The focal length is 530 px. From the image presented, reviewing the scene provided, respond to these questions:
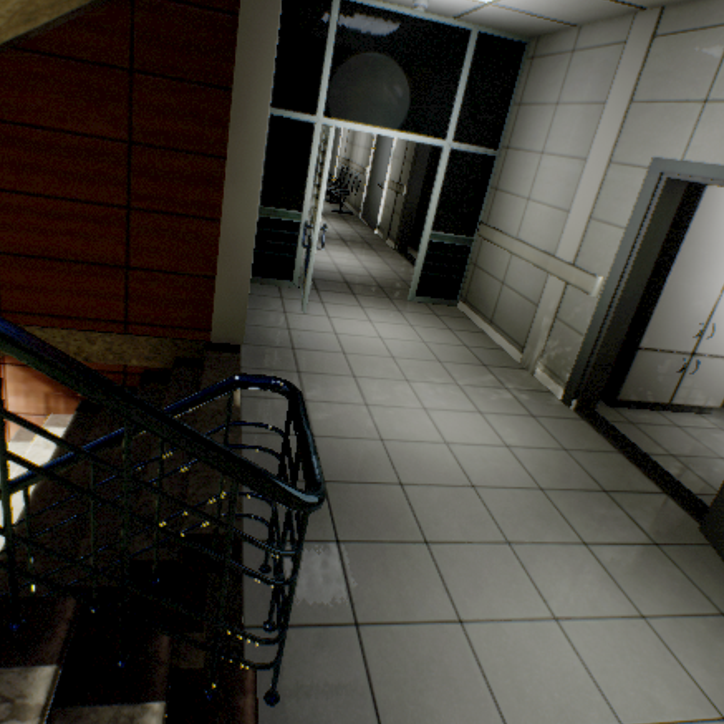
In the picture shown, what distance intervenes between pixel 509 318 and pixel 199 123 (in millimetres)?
3854

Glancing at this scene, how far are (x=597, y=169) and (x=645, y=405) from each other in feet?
7.46

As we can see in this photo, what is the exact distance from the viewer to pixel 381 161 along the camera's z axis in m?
11.6

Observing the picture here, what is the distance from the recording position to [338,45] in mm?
5730

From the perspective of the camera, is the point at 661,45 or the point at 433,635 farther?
the point at 661,45

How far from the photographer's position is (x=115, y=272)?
437 cm

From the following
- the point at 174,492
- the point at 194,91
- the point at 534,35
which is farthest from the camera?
the point at 534,35

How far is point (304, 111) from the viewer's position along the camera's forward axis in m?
5.94

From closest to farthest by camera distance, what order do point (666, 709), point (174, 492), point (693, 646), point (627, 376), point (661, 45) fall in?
point (666, 709) < point (693, 646) < point (174, 492) < point (661, 45) < point (627, 376)

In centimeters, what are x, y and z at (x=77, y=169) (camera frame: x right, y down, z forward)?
(-222, -150, 397)

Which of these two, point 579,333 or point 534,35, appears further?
point 534,35

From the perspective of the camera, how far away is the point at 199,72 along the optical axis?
388 centimetres

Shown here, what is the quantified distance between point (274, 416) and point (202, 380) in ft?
2.37

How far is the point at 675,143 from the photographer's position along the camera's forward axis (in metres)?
4.07

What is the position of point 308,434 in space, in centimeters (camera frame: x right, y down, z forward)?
(-19, 25, 187)

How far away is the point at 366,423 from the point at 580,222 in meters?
2.84

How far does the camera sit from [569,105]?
534cm

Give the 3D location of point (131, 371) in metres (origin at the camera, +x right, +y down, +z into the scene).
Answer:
(-2.12, 0.08, 4.77)

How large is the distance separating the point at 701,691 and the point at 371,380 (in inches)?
116

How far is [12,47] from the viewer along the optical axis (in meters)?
3.53

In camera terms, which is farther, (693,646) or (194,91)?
(194,91)

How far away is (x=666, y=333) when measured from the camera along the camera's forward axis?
4896 mm

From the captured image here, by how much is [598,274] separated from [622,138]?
116 centimetres
